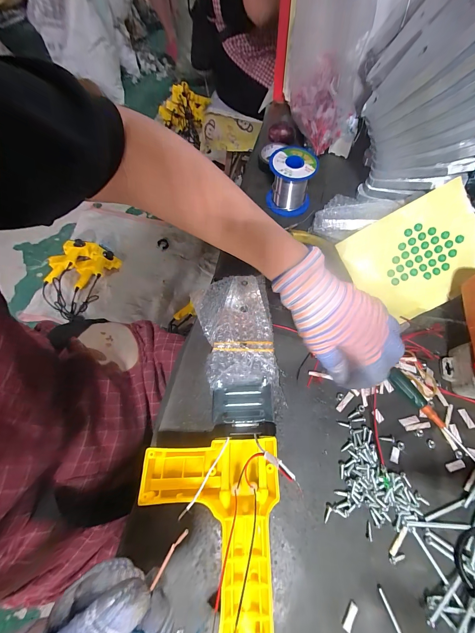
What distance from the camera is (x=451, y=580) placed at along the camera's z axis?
19.9 cm

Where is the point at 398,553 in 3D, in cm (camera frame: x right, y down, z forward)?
(14.4, 21.0, 21.0)

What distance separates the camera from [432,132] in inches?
10.96

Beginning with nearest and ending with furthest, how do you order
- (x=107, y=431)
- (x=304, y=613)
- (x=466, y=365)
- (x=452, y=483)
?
(x=304, y=613)
(x=452, y=483)
(x=466, y=365)
(x=107, y=431)

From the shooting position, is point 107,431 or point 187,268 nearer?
point 107,431

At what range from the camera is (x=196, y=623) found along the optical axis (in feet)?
0.668

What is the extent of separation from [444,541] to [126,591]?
0.263 meters

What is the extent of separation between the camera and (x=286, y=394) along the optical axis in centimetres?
27.2

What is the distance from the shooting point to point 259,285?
315 mm

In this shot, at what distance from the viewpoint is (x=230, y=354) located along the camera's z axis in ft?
0.883

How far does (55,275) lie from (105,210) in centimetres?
52.7

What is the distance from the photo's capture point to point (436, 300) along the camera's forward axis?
299mm

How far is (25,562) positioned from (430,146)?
24.97 inches

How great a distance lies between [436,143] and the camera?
0.936 feet

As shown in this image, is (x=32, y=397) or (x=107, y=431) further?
(x=107, y=431)

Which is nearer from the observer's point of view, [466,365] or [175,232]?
[466,365]

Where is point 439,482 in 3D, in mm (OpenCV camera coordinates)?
(199, 162, 230)

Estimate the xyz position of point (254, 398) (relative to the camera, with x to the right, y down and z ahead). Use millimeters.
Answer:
(19, 80, 243)

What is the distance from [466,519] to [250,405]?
227 mm

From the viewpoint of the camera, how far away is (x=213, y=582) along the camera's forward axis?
0.213 meters

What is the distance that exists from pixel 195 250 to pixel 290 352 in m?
1.236

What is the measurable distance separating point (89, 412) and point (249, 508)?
0.206 metres

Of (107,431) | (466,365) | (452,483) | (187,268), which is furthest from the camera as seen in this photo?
(187,268)
